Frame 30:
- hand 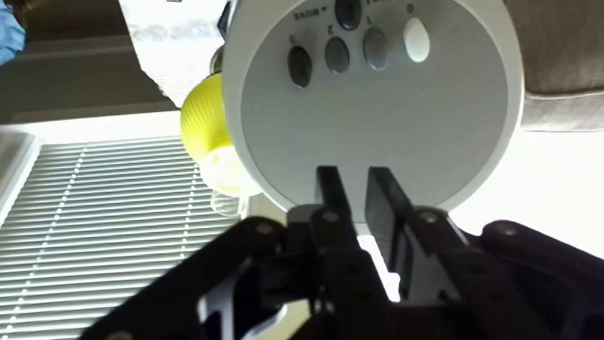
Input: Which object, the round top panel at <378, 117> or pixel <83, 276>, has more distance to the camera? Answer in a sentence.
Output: Between pixel <83, 276> and the round top panel at <378, 117>, the one that lies farther from the camera is pixel <83, 276>.
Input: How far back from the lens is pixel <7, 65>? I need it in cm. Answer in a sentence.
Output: Pixel <7, 65> sits 144.5 cm from the camera.
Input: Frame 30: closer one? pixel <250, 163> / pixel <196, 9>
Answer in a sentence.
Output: Between pixel <250, 163> and pixel <196, 9>, the one that comes first in depth is pixel <250, 163>.
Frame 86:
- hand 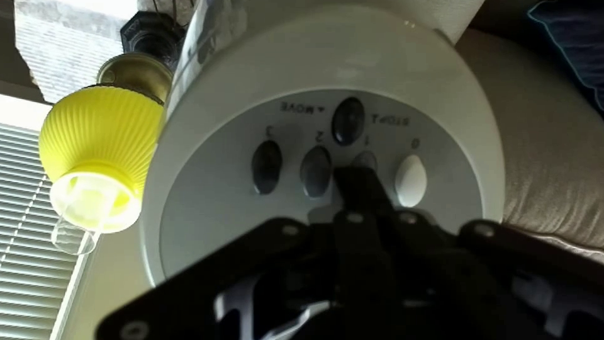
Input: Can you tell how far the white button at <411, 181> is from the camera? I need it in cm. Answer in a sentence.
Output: In this image, the depth of the white button at <411, 181> is roughly 16.8 cm.
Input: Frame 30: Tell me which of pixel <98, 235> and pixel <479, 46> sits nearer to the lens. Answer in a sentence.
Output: Of pixel <98, 235> and pixel <479, 46>, the lower depth value goes to pixel <479, 46>.
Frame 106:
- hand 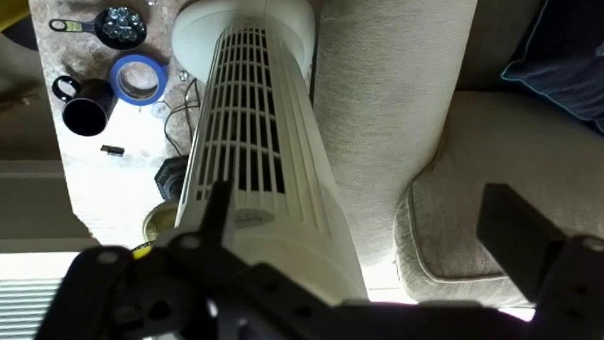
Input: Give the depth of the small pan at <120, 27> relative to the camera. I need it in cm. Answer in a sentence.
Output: The small pan at <120, 27> sits 84.0 cm from the camera.
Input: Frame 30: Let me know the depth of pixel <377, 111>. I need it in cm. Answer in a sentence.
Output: Relative to the camera, pixel <377, 111> sits at a depth of 22.5 cm.
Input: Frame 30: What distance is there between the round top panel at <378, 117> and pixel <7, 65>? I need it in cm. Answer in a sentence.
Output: The round top panel at <378, 117> and pixel <7, 65> are 161.3 cm apart.
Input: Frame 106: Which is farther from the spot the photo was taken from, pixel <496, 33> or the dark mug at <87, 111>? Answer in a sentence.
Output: When pixel <496, 33> and the dark mug at <87, 111> are compared by camera distance, the farther is pixel <496, 33>.
